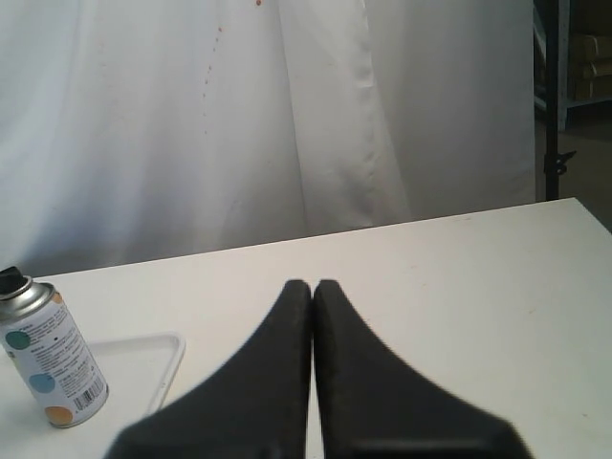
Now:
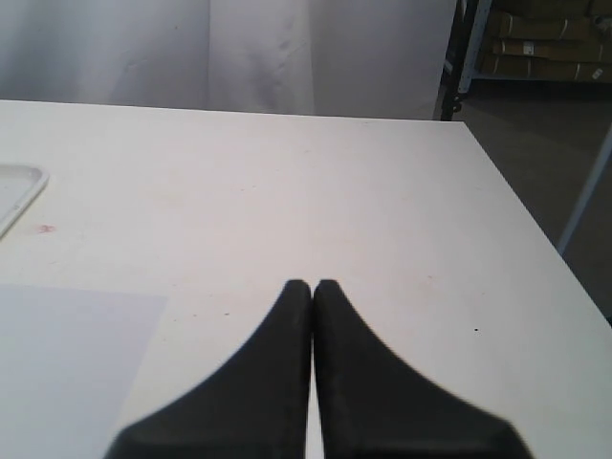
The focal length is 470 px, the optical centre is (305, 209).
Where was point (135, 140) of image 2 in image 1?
[251, 285]
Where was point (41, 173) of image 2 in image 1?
[179, 340]
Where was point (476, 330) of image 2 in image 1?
out of view
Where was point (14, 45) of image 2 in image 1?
[139, 209]
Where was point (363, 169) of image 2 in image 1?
[477, 279]
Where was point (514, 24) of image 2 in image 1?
[600, 44]
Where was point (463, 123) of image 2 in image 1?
[573, 199]
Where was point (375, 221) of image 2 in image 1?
[505, 345]
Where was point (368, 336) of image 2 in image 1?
on the gripper
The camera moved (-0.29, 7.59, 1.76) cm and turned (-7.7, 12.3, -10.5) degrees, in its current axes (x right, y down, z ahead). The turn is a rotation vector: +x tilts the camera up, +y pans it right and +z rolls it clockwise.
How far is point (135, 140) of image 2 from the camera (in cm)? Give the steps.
In image 1: (251, 285)
Lens distortion: small
Without the rotation = (251, 285) rotated by (7.7, -12.3, 10.5) degrees = (138, 203)
Disparity in y = 203 - 140 = 63 px
Pixels from centre = 203 - 209 = -6 px
Depth = (focal length * move down - pixels from centre * move ahead) / disparity = (470 * 7.59 - (-6) * 1.76) / 63 = (3567.3 - (-10.56)) / 63 = 3577.86 / 63 = 56.8 cm
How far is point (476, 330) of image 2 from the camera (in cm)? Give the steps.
In image 1: out of view, so can't triangulate
Depth by eye: about 36.4 cm
